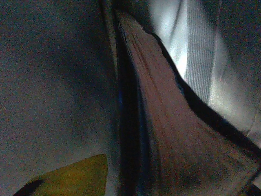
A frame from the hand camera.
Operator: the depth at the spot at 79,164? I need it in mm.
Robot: Roughly 77 mm from the viewpoint.
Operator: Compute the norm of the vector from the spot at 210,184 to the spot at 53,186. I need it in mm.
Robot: Somewhere around 59 mm.
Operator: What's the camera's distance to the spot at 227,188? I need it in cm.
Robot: 5.8 cm, roughly.
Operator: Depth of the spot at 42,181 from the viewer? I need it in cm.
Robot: That's 6.3 cm.
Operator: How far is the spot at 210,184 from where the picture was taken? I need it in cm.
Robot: 5.8 cm.
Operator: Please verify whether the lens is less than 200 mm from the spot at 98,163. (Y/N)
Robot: Y
